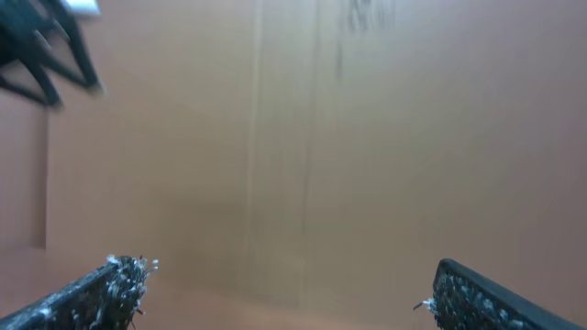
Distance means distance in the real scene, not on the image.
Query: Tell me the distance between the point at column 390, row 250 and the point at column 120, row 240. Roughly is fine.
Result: I get 71 cm.
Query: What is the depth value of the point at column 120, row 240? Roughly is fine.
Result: Roughly 82 cm from the viewpoint.
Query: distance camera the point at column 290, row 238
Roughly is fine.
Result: The point at column 290, row 238 sits about 66 cm away.
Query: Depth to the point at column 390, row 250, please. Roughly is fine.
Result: 60 cm or so.
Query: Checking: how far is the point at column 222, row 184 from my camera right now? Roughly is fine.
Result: The camera is 71 cm from the point at column 222, row 184.
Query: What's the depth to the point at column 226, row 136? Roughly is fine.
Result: Looks like 70 cm.
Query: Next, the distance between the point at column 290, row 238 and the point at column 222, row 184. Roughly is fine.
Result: ~21 cm
